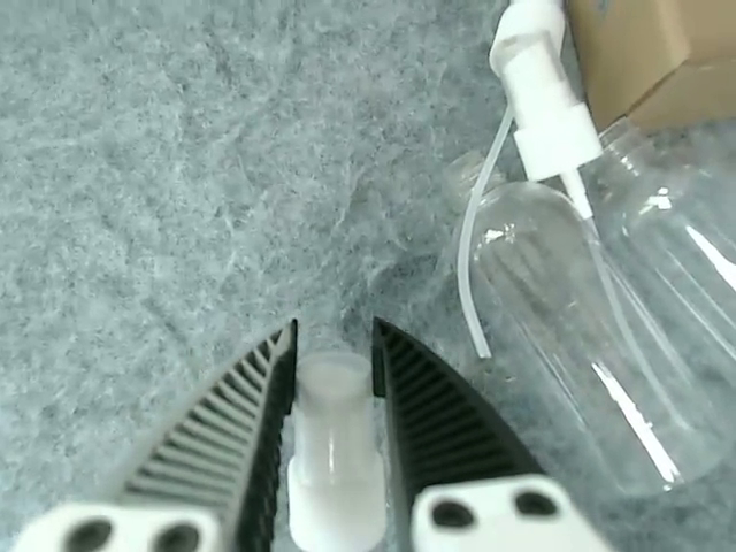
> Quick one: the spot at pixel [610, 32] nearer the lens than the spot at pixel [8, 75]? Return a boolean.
True
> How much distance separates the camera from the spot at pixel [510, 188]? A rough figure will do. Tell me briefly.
18 centimetres.
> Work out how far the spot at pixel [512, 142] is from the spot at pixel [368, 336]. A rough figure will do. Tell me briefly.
Looks like 8 centimetres.
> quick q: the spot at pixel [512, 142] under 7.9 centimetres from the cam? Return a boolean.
False
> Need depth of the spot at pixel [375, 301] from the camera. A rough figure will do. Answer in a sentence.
It's about 17 centimetres away.
